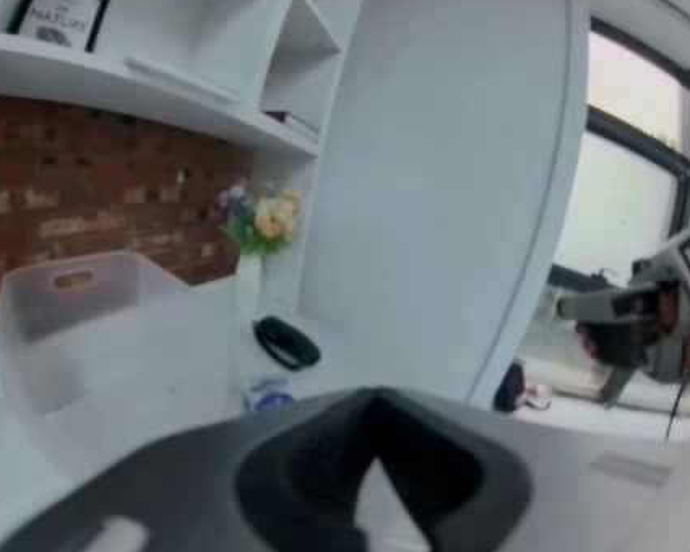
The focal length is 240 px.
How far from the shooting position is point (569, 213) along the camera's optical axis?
90.5 cm

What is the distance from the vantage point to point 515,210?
0.759m

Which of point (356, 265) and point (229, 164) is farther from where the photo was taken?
point (356, 265)

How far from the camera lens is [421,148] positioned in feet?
2.717

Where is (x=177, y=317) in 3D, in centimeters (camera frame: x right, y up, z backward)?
(-26.7, -6.6, -35.4)

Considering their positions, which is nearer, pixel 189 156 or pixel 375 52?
pixel 189 156

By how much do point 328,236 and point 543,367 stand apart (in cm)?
145.8

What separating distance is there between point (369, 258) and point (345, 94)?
709 mm

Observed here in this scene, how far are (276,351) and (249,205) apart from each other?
0.394 meters

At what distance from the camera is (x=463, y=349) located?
3.090ft

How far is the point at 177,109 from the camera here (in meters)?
0.335

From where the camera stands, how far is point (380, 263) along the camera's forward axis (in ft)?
3.231

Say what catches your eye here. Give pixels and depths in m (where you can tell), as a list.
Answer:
- box (94, 325)
- case (284, 341): 0.599 m

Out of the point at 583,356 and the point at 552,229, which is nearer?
the point at 552,229

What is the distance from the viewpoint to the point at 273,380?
0.508 metres

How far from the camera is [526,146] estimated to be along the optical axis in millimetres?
690

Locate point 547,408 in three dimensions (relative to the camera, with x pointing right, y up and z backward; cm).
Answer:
(105.9, -72.4, -95.6)

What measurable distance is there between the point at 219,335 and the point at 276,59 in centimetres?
82.0
